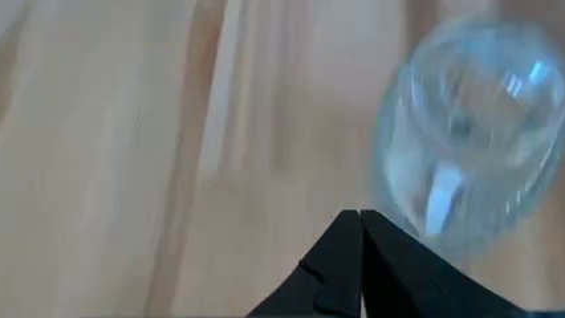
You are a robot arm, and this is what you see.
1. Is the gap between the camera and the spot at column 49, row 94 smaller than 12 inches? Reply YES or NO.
YES
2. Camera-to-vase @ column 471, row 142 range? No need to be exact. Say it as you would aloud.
Seven inches
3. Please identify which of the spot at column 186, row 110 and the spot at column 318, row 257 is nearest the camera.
The spot at column 318, row 257
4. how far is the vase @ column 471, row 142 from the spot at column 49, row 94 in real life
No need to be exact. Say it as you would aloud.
Seven inches
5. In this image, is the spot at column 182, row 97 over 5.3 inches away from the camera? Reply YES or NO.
YES
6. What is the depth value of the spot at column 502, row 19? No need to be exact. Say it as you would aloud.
Eight inches
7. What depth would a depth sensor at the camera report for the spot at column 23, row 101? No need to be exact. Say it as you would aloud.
Eight inches
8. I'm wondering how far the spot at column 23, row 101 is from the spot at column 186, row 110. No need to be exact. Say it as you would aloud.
Three inches
